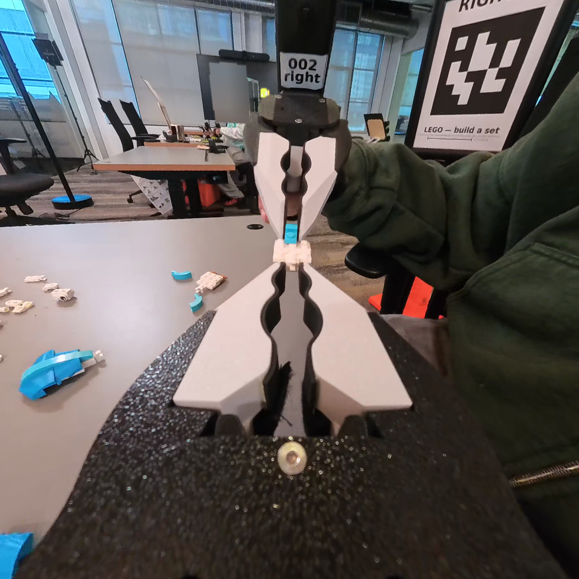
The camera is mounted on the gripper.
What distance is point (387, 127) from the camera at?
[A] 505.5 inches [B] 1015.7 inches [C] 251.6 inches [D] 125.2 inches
D
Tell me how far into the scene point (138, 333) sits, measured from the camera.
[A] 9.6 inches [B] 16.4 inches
A
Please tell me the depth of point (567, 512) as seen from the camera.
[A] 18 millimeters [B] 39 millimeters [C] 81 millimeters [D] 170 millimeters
D
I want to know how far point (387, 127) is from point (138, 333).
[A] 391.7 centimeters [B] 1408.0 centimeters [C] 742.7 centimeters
A
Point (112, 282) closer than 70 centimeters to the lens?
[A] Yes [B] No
A
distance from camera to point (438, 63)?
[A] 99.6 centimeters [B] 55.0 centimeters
B
